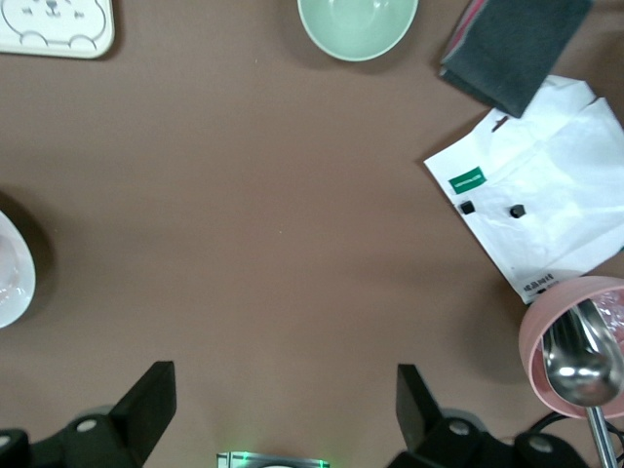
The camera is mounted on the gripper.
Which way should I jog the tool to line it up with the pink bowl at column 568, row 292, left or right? right
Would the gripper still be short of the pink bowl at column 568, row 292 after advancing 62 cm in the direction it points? nope
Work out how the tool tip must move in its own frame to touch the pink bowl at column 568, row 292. 32.7 cm right, 4.5 cm down, 29.0 cm forward
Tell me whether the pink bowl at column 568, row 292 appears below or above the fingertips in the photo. above
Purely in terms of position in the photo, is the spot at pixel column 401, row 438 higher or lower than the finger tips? lower
